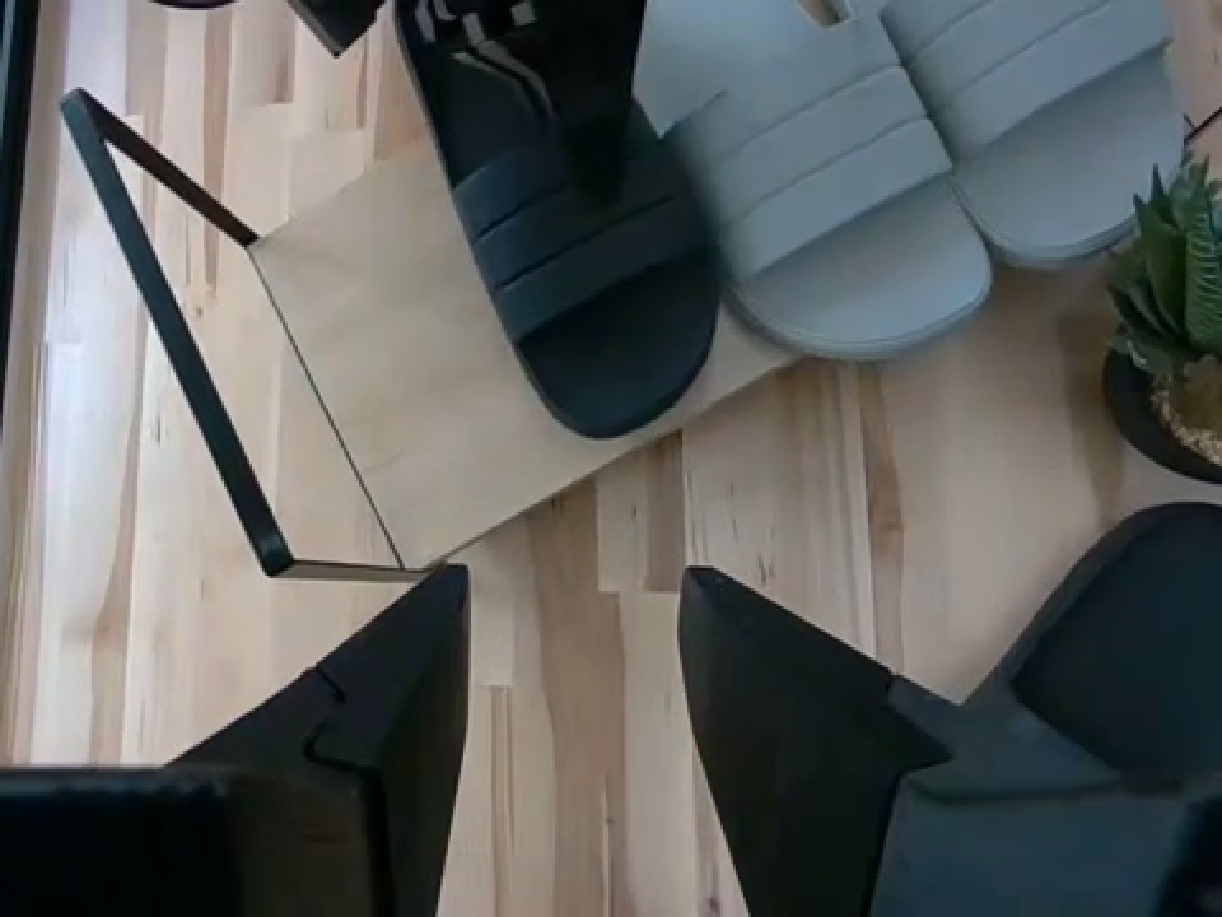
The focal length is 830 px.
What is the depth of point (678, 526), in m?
0.42
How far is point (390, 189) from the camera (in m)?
0.43
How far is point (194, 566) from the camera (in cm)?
46.9
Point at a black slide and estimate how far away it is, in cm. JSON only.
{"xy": [579, 215], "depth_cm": 31.2}
